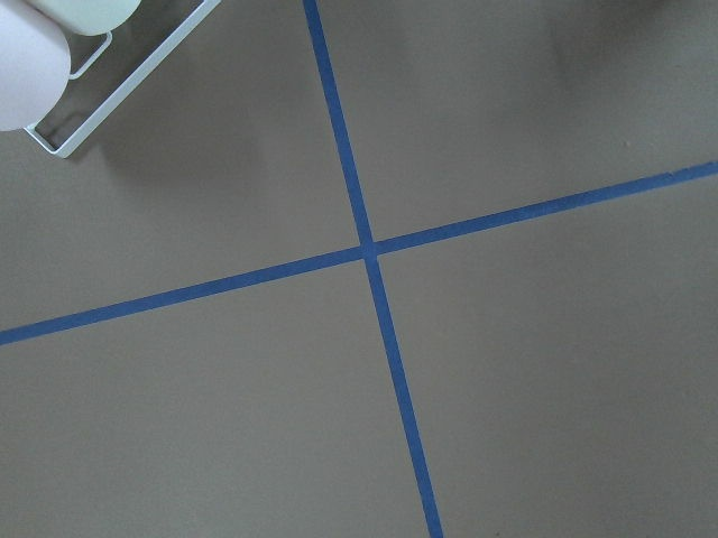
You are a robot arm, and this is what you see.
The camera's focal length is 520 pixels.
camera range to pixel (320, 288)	38.7 cm
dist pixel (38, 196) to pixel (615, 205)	42.8 cm
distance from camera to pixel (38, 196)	38.7 cm
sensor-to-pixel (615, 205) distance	38.7 cm
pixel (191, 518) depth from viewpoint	38.8 cm
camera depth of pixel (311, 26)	38.6 cm
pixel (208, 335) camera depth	38.7 cm
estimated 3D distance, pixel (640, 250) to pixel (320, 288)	23.9 cm
